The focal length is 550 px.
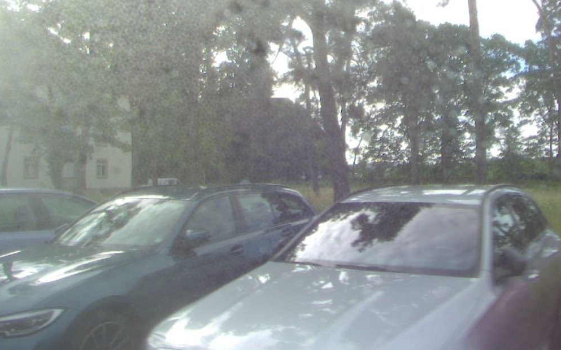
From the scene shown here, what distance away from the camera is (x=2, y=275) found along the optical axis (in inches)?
160

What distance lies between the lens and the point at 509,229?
12.7 feet

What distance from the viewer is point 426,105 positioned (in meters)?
47.9

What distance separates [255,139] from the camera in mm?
10145

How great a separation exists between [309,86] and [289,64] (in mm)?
569

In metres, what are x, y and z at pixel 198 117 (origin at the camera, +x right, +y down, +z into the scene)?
(-3.63, -2.50, 25.33)

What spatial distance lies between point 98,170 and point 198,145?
42.7m

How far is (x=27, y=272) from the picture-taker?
4.14 meters

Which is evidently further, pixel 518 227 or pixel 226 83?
pixel 226 83

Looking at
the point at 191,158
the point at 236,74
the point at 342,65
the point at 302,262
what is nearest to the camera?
the point at 302,262

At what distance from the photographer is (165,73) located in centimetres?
951

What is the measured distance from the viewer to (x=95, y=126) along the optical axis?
34.6 metres

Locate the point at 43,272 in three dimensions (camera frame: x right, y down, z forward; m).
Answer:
(-1.67, 0.66, 4.05)

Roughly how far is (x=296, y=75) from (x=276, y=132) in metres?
1.06

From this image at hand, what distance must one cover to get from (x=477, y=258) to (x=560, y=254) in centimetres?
178

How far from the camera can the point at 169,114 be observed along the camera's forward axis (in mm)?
25546

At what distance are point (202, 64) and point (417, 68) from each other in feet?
17.7

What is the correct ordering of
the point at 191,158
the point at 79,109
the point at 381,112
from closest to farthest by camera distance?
the point at 191,158
the point at 79,109
the point at 381,112

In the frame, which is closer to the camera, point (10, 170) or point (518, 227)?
point (518, 227)

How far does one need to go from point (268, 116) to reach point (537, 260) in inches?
256

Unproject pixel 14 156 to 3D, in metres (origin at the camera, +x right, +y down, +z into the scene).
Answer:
(-26.09, -1.72, 56.81)

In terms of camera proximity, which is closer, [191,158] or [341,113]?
[341,113]

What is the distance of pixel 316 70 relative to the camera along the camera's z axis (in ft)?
33.3
